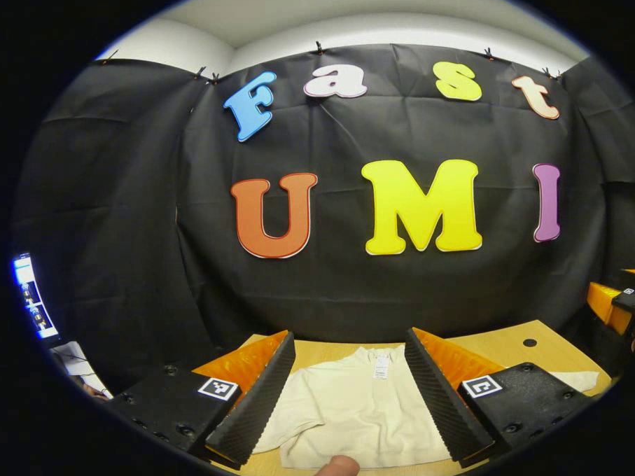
What depth would a depth sensor at the camera report for the wooden table near x=502, y=344? I need it in metres. Answer in JSON. -> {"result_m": 0.440}
Is the point at x=231, y=221 nearer to the camera than the point at x=335, y=187, or the other way round? Answer in JSON. -> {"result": "point at x=335, y=187"}
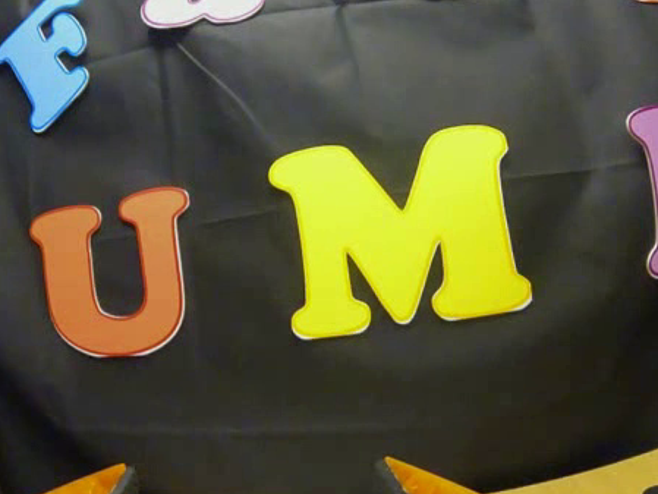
What depth would a depth sensor at the camera report for the point at x=299, y=170? I need it in metres. Answer in JSON. -> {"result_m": 0.636}
